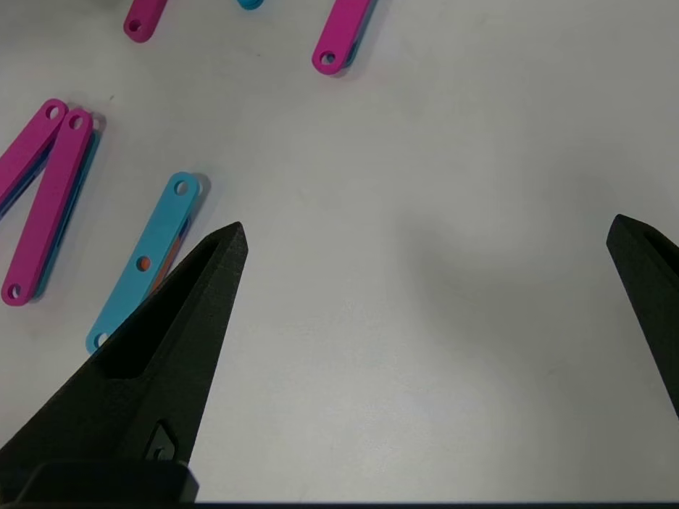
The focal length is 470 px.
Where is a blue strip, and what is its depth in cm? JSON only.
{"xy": [167, 227], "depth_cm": 27.8}
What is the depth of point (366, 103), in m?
0.284
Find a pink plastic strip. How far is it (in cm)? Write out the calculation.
Position in the image: (67, 154)
Edge pixels: (13, 305), (83, 110)
Size in pixels = sqrt((83 - 13)^2 + (305 - 110)^2) = 207 px
True size ≈ 12.9 cm
Distance = focal length * true size / size in pixels = 470 * 12.9 / 207 = 29.3 cm
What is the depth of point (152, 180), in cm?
29.7
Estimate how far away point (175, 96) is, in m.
0.305
